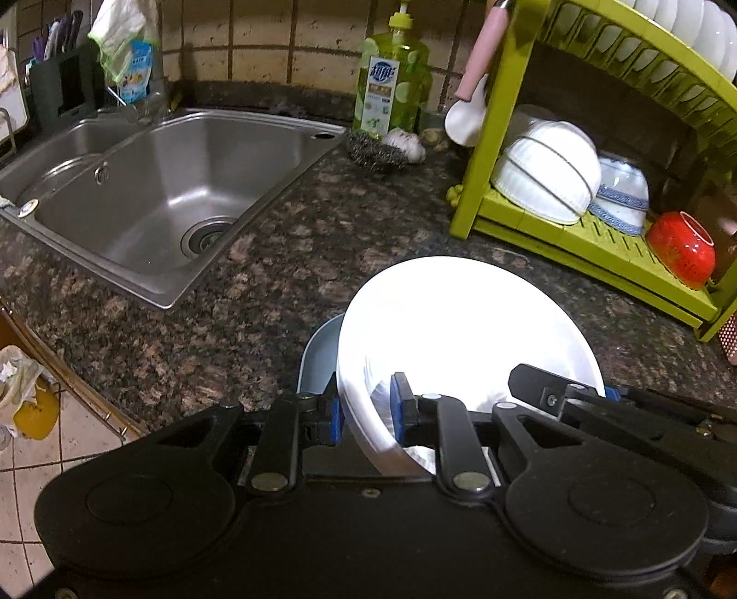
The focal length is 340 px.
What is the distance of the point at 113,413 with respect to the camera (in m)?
0.188

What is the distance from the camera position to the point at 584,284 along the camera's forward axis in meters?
0.347

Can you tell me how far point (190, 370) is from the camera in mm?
214

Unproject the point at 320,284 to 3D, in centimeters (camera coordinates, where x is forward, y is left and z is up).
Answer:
(28.7, 4.4, 1.2)

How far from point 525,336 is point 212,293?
0.234 meters

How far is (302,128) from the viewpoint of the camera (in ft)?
1.759

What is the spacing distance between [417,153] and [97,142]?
76.6cm

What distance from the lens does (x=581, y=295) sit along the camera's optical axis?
33.3cm

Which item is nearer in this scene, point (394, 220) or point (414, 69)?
point (394, 220)

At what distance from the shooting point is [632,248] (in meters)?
0.333

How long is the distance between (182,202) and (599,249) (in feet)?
2.452

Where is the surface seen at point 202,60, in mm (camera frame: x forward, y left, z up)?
(549, 374, 526)

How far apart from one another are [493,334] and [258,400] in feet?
0.496

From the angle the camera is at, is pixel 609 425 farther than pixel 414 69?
No

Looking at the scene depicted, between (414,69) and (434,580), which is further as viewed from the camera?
(414,69)

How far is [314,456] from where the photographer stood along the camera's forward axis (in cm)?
18.9

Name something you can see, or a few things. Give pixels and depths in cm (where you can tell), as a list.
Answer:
- steel scrubber (376,152): 42.2 cm
- green dish soap bottle (390,88): 43.6 cm
- pink-handled white spoon (470,105)
- speckled granite countertop (259,257): 30.0 cm
- grey-blue dish (318,354)

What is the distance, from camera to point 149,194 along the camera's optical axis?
572mm
